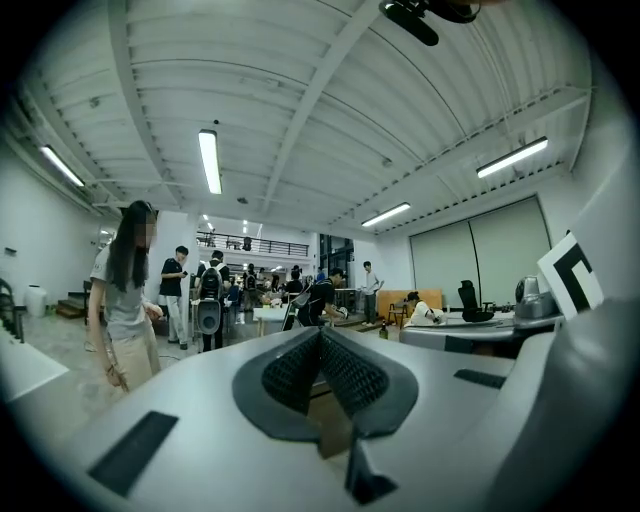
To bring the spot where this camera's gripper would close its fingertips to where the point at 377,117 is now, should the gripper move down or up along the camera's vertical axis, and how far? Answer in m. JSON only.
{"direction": "up", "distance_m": 1.655}

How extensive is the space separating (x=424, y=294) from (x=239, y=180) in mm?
5324

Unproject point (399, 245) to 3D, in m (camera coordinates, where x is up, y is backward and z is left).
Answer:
(0.277, -4.671, -2.691)

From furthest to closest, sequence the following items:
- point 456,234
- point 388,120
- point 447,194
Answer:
point 456,234
point 447,194
point 388,120

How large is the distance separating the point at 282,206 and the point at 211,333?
2.996m

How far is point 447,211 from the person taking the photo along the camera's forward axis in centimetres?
330.1

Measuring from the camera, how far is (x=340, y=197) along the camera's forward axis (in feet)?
10.377

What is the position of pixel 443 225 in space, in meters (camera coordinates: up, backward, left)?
(0.801, -3.535, -3.533)

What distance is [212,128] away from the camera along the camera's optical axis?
1.362 metres

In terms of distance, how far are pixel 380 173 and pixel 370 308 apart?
3640 mm

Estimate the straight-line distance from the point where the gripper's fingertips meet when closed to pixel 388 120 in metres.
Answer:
2.240

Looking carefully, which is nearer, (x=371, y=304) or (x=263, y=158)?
(x=263, y=158)

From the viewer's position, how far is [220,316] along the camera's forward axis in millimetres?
1999

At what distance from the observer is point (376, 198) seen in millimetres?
3027

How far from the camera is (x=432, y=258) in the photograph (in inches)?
152.35

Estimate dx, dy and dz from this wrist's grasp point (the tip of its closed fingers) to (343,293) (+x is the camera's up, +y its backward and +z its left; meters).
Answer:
(-1.400, -5.285, -0.913)

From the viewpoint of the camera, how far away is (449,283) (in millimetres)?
3409

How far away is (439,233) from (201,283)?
18.503 ft

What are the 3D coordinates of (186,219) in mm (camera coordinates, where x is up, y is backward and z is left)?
(794, -2808, 3037)

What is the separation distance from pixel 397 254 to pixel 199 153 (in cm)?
559.9

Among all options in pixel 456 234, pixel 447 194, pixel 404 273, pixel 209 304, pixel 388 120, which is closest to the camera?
pixel 388 120

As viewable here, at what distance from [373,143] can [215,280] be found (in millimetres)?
2978

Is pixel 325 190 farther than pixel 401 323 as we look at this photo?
No

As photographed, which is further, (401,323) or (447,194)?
(401,323)

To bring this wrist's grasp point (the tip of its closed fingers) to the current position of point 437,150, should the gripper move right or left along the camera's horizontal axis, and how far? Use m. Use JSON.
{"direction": "right", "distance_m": 1.772}

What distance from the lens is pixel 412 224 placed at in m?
4.292

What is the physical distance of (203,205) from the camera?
2.993 meters
